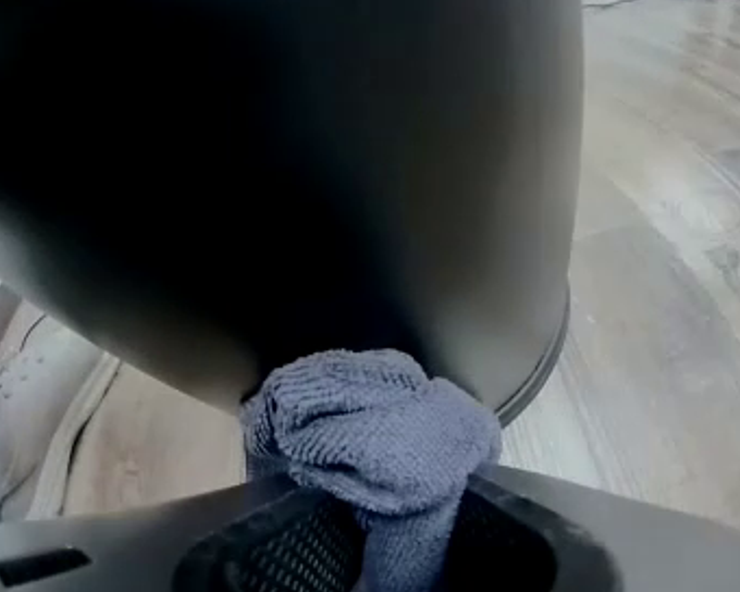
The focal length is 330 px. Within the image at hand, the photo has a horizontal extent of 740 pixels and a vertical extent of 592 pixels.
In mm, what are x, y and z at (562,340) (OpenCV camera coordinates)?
(100, 23, 154)

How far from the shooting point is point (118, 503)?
0.683ft

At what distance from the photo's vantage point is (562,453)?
0.127 m

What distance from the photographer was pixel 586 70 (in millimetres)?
308

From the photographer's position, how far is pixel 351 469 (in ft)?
0.250

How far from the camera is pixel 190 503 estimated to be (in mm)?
70

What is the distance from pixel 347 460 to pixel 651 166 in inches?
11.41

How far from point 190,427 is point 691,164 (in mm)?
439

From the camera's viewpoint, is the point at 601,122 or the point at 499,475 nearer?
the point at 499,475

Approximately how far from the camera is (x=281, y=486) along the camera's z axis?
82mm

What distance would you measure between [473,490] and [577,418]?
0.302 feet

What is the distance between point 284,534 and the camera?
0.205 feet

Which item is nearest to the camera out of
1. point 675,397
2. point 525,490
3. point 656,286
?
point 525,490

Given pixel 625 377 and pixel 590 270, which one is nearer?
pixel 625 377

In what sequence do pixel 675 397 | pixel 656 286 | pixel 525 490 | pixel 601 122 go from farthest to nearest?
pixel 601 122
pixel 656 286
pixel 675 397
pixel 525 490

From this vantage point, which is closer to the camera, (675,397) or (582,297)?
(675,397)

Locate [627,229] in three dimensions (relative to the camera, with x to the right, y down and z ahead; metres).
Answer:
(0.166, -0.044, 0.175)

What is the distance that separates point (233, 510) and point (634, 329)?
19.0cm

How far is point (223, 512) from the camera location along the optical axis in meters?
0.067

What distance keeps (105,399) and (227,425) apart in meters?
0.196

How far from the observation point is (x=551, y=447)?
13.1 centimetres

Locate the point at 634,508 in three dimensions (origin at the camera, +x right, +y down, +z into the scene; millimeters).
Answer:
(62, 51, 56)

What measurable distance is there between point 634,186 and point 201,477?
1.213ft
